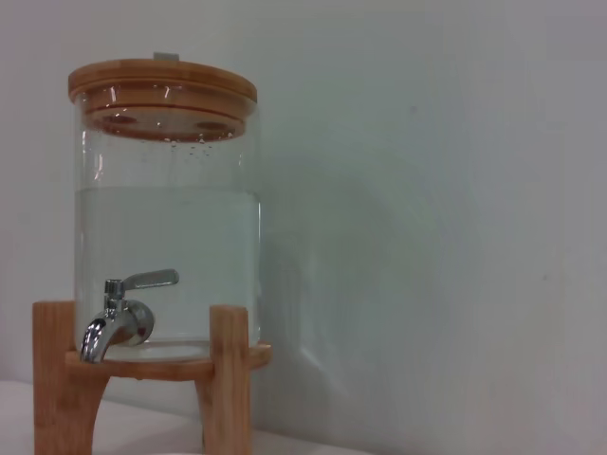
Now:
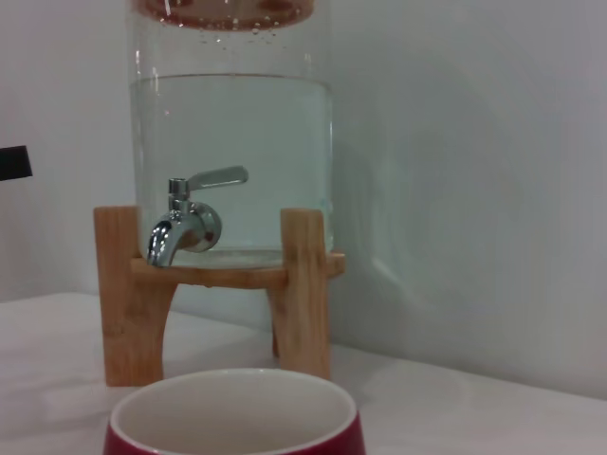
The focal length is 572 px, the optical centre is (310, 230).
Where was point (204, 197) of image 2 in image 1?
[138, 295]
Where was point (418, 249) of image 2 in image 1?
[341, 339]
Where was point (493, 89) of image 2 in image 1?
[401, 200]
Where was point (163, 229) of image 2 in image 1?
[97, 327]
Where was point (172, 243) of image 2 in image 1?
[104, 339]
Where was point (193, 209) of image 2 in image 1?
[127, 306]
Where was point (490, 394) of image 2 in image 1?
out of view
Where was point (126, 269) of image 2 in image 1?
[60, 361]
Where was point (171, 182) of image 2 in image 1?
[107, 283]
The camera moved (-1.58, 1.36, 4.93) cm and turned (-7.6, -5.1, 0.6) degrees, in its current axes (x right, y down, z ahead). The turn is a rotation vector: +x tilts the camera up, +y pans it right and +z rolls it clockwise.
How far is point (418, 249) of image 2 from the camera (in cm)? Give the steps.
In image 1: (341, 339)
Lens distortion: small
With the camera's turn undone = (341, 339) rotated by (7.6, 5.1, -0.6) degrees = (392, 262)
Disparity in x = 392 − 418 = -26 px
Pixels from centre = 392 − 310 = 82 px
Depth = (focal length × move right − pixels from centre × move ahead) ÷ disparity = (572 × (-1.58) − 82 × 4.93) ÷ (-26) = (-903.76 − 404.26) ÷ (-26) = -1308.02 ÷ (-26) = 50.3 cm
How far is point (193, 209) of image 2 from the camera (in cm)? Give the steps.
In image 1: (127, 306)
Lens distortion: small
With the camera's turn undone = (127, 306) rotated by (7.6, 5.1, -0.6) degrees = (183, 230)
Disparity in y = 230 − 209 = 21 px
Pixels from centre = 230 − 230 = 0 px
Depth = (focal length × move down − pixels from centre × move ahead) ÷ disparity = (572 × 1.36 − 0 × 4.93) ÷ 21 = (777.92 − 0) ÷ 21 = 777.92 ÷ 21 = 37.0 cm
